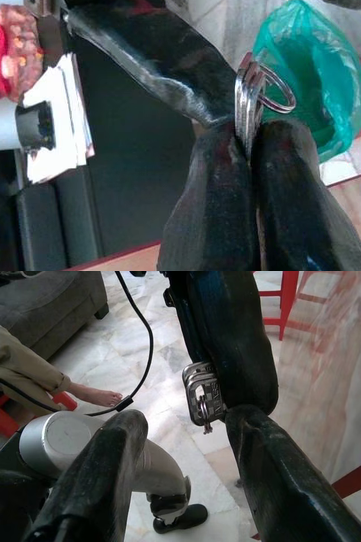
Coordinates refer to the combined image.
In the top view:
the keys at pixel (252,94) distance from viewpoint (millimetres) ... 76
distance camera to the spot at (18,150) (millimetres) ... 992
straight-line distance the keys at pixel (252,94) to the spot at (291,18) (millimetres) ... 654
